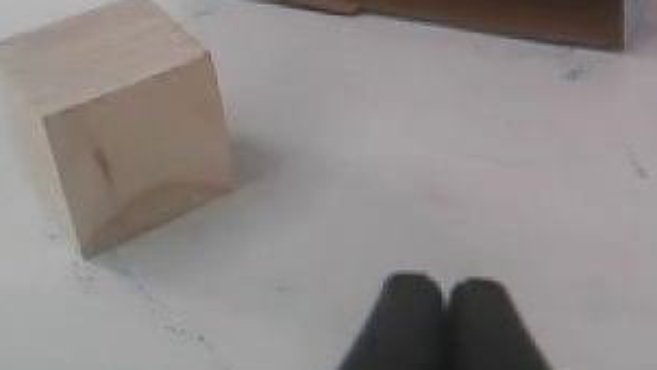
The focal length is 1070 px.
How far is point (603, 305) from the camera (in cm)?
35.3
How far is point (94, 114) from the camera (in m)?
0.360
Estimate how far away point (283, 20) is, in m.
0.518
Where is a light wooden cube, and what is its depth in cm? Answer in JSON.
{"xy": [112, 99], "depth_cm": 36.2}
